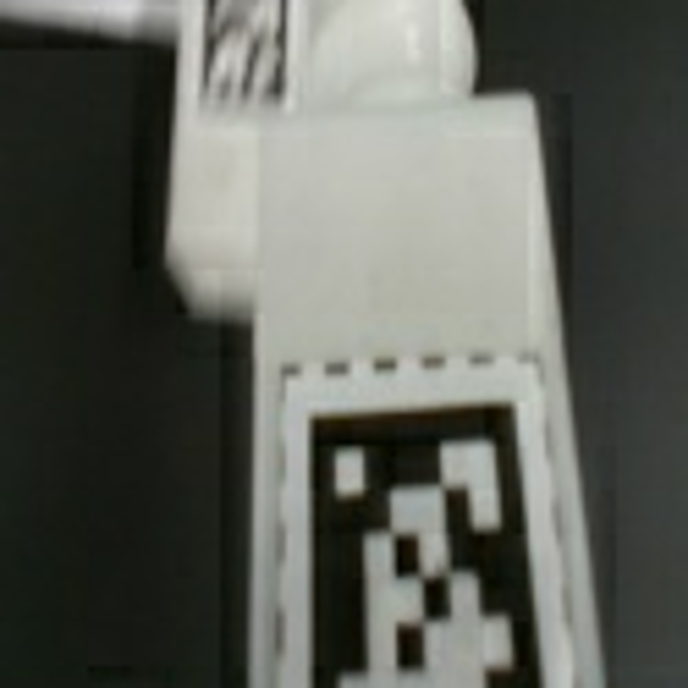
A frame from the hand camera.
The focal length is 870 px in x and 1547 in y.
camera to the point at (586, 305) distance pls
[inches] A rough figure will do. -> About 9 in
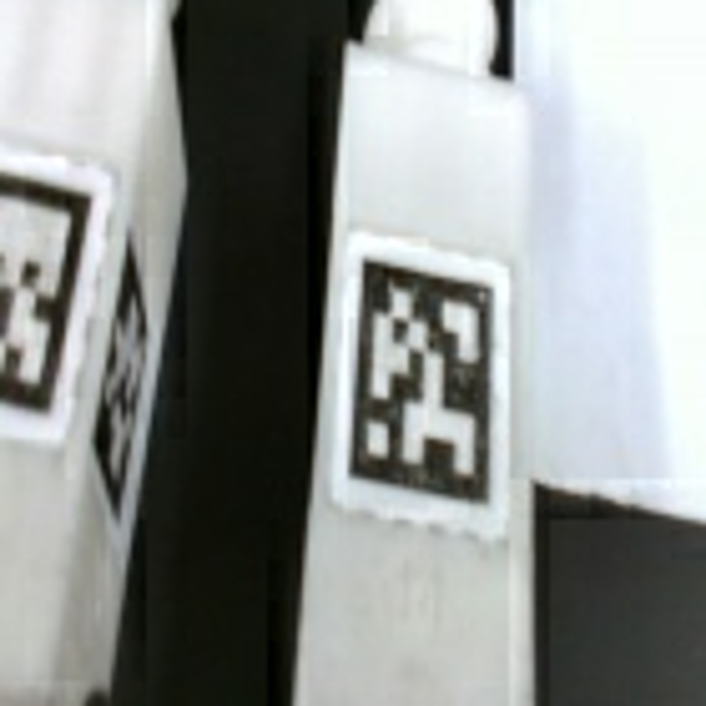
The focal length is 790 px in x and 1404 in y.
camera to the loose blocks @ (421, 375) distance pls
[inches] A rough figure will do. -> About 4 in
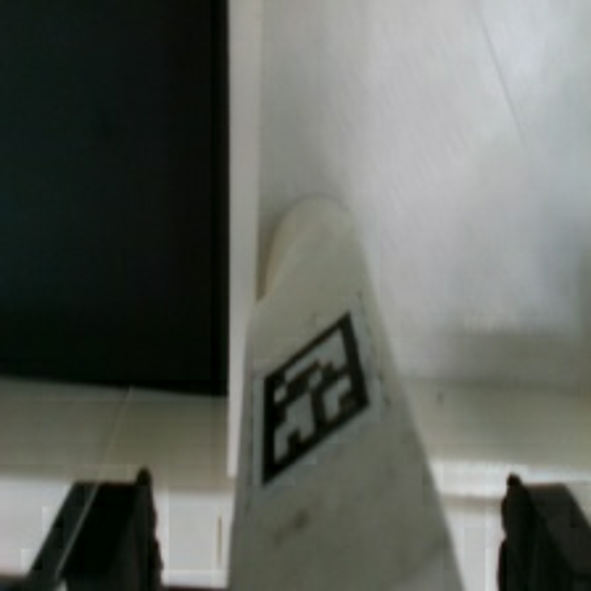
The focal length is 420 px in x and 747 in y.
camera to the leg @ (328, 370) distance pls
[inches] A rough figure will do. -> About 3 in
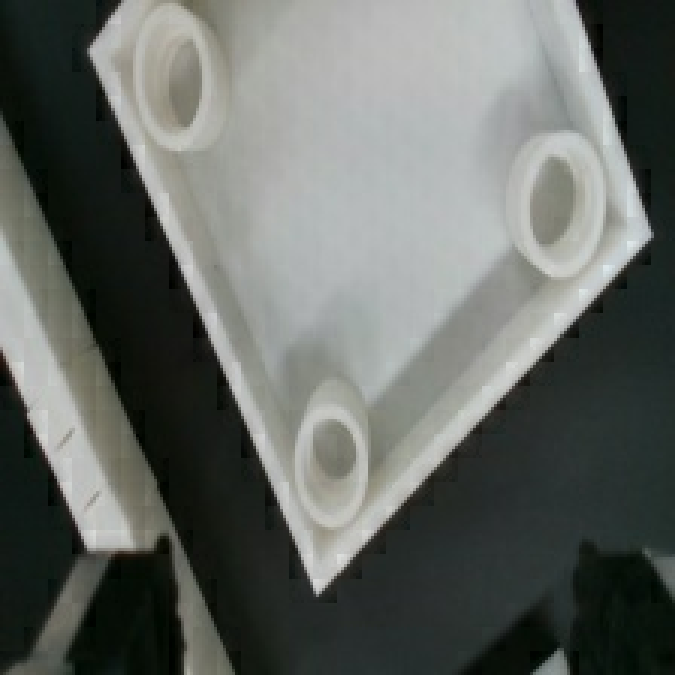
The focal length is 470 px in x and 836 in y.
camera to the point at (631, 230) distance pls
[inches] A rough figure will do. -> About 8 in
